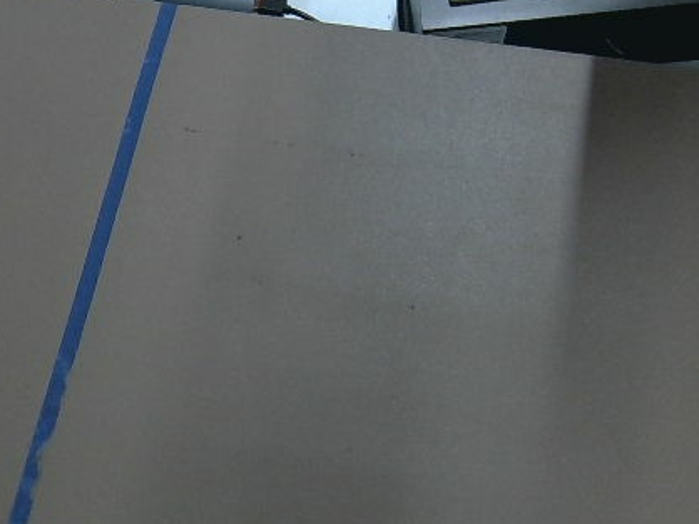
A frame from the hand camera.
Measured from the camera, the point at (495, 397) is 390 millimetres away.
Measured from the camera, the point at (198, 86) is 446 millimetres away.
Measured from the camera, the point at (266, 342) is 401 millimetres away.
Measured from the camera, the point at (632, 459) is 379 millimetres away.
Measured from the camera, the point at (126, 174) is 431 millimetres away.
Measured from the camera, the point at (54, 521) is 375 millimetres away.
